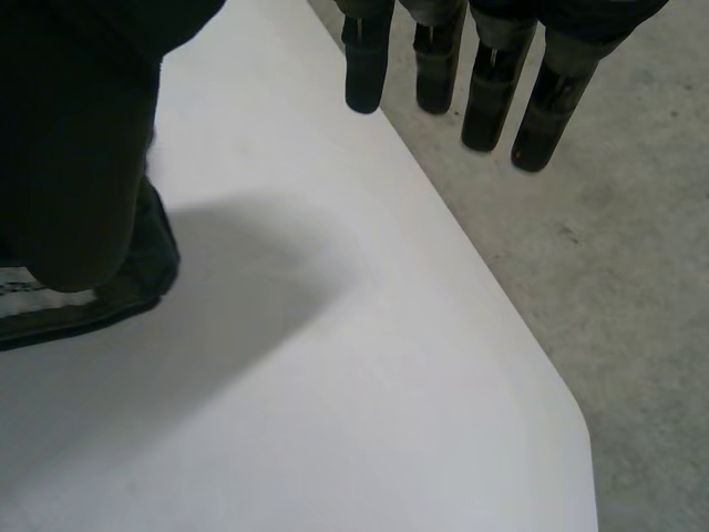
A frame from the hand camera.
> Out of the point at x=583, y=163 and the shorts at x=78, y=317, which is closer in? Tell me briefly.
The shorts at x=78, y=317, I think.
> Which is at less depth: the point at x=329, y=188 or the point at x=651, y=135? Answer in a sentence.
The point at x=329, y=188 is closer to the camera.
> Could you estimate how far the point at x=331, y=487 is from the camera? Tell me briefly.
20.3 cm from the camera.
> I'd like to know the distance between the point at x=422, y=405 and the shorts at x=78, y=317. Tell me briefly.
Close to 21.3 cm.
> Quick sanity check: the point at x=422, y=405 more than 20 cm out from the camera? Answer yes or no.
Yes
